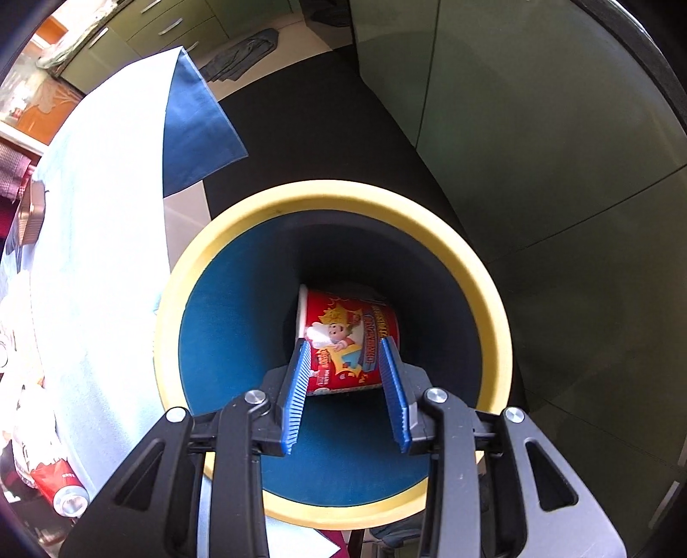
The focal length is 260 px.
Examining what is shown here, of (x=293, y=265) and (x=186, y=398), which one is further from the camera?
(x=293, y=265)

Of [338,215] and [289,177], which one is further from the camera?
[289,177]

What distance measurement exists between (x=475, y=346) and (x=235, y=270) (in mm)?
153

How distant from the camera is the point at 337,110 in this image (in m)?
0.814

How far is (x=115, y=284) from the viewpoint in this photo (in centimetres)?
11.6

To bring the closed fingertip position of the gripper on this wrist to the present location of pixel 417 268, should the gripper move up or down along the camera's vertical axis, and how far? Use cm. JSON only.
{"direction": "up", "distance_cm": 4.7}

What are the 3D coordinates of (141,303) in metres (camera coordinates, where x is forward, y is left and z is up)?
(0.134, 0.128, -0.013)

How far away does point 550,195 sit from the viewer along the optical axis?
0.971 feet

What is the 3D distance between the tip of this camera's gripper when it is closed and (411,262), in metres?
0.075

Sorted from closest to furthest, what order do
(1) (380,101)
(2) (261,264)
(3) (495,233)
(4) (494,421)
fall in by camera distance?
(4) (494,421)
(2) (261,264)
(3) (495,233)
(1) (380,101)

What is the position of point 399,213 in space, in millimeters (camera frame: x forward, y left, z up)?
(134, -30, 37)

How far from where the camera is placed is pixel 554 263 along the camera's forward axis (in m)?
0.354

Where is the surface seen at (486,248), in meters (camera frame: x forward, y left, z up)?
(0.613, -0.377, 0.092)

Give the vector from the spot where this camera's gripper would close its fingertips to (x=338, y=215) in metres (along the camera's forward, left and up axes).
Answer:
(0.018, 0.003, 0.075)

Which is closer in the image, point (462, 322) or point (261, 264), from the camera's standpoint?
point (462, 322)

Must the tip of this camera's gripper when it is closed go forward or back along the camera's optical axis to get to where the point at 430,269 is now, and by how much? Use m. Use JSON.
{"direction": "forward", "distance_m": 0.028}

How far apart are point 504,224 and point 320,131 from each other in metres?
0.678

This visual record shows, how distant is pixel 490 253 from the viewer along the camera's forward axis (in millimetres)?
602

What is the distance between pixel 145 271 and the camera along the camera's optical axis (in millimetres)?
142

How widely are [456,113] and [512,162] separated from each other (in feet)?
0.565

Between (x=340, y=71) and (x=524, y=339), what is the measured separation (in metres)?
1.167

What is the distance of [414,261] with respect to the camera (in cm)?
16.3

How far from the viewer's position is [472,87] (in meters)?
0.326

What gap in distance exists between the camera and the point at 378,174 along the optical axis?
76.4 cm

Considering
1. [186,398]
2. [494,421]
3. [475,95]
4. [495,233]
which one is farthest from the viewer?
[495,233]

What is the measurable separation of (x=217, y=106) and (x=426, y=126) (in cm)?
53.4

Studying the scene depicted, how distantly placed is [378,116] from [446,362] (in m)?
0.887
